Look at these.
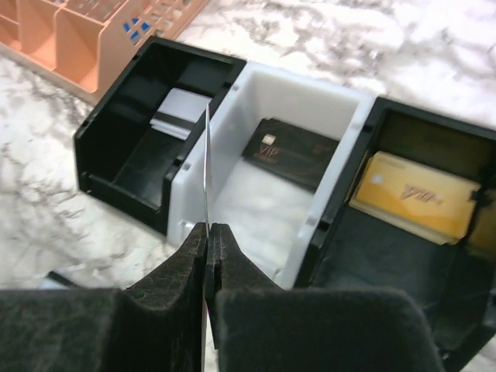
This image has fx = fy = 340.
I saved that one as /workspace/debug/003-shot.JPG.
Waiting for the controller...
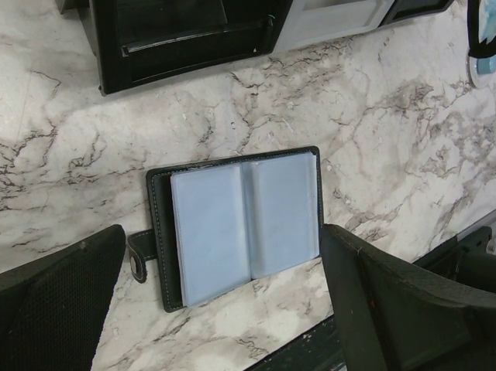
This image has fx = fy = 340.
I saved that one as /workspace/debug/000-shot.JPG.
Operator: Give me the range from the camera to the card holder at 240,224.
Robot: About 25.8 cm
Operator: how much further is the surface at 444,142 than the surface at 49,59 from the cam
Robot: About 25.1 cm
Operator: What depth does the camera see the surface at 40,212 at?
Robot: About 19.1 cm
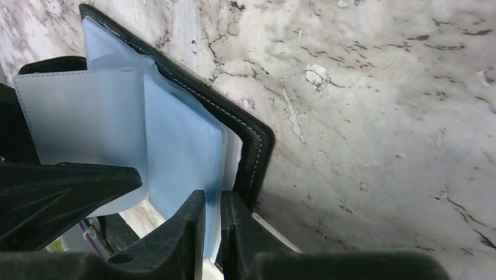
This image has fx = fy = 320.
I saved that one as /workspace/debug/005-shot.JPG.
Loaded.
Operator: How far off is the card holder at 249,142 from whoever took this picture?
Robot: About 12.9 cm
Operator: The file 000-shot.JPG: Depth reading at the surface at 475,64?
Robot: About 46.3 cm
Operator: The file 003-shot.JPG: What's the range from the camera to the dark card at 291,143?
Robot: About 35.2 cm
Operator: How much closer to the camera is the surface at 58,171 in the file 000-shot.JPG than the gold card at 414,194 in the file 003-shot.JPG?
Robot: 11.4 cm
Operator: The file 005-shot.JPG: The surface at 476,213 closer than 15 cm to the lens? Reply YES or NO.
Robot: YES
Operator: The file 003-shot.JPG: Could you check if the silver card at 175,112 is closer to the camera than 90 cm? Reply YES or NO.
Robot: YES
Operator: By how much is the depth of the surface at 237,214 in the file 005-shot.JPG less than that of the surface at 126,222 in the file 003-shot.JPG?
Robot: 24.8 cm
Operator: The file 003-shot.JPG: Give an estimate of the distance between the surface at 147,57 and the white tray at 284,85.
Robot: About 15.4 cm
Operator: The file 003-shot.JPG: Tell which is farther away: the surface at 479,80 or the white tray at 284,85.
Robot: The surface at 479,80
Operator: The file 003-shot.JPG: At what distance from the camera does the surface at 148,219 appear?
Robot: About 31.3 cm
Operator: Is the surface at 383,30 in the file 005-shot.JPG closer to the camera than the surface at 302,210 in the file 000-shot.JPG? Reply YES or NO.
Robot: YES
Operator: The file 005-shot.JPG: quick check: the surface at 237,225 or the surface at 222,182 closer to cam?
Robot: The surface at 237,225
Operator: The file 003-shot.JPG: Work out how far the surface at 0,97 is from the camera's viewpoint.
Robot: About 46.7 cm
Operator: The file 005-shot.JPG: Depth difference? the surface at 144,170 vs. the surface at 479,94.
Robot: About 11.6 cm
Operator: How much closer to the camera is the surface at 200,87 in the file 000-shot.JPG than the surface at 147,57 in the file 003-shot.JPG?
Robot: 11.5 cm
